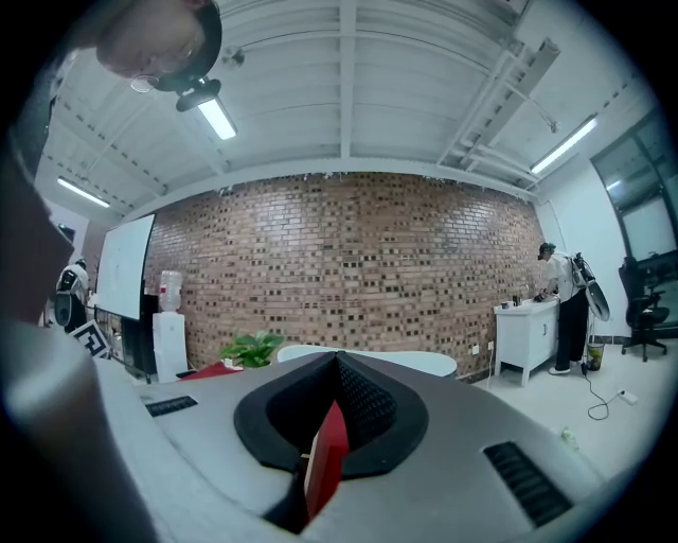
Find which of the spot at [344, 342] and the spot at [329, 160] lies farther from the camera.

spot at [329, 160]

distance from camera to the spot at [261, 163], in feet? Digits only.

7.7

What's the depth of the spot at [461, 167] in this frame, in feet? Digits only.

7.2

How far is the spot at [359, 129] from where the picture was taken, in feet? Digits only.

6.1

From this vantage point, how far off is the spot at [348, 207], in feet? Digits only.

6.4

What distance separates the spot at [409, 219] from the camera, in feet? Digits only.

6.2

How much is the distance from the spot at [461, 167] to the spot at [348, 207], in feet? Digits only.

7.9

